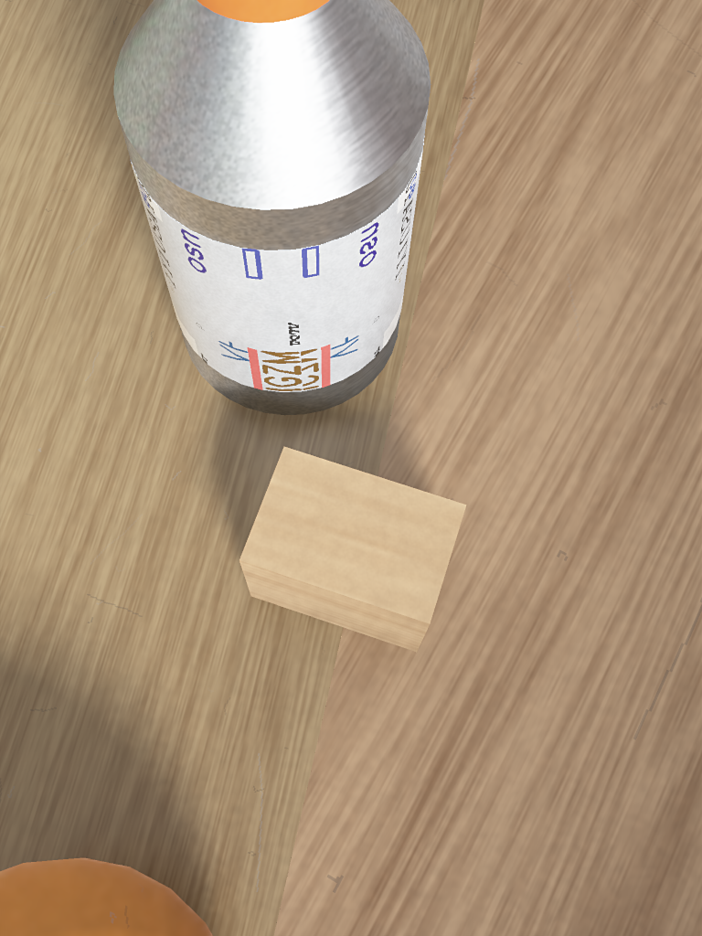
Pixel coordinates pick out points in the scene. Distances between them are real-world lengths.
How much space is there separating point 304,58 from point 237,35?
12mm

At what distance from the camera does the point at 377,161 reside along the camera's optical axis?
0.596 ft

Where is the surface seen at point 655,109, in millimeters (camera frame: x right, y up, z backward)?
(99, 117, -310)

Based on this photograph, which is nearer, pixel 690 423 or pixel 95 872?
pixel 95 872

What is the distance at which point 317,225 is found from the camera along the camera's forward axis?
0.612 feet

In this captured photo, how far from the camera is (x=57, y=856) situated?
224 millimetres

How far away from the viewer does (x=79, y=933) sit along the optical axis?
0.17 metres

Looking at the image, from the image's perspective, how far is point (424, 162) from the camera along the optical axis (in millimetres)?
300

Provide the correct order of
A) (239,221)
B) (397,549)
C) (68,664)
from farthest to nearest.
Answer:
(68,664), (397,549), (239,221)

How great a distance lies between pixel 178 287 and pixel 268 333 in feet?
0.08

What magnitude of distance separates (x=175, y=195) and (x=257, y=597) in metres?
0.11

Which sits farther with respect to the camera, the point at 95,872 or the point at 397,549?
the point at 397,549

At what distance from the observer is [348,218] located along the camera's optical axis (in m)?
0.19

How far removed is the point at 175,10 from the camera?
0.17m

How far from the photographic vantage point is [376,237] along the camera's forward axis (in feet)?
0.66

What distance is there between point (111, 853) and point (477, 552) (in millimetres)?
117

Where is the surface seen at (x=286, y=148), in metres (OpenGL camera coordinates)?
(-0.012, 0.058, -0.174)
